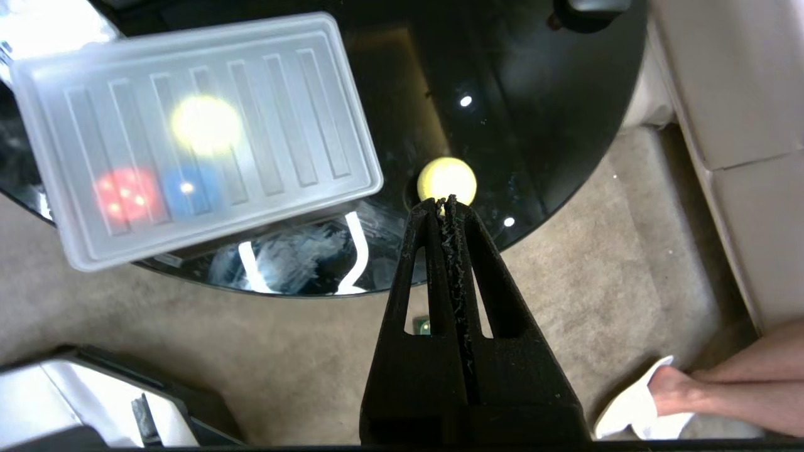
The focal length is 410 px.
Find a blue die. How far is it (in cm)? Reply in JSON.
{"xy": [191, 188], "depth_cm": 35.8}
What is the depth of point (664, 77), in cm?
91.0
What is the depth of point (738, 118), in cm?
83.9
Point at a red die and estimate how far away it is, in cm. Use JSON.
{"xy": [125, 193], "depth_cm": 34.3}
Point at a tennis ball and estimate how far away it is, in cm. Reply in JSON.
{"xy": [205, 123], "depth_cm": 36.5}
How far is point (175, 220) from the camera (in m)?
0.352
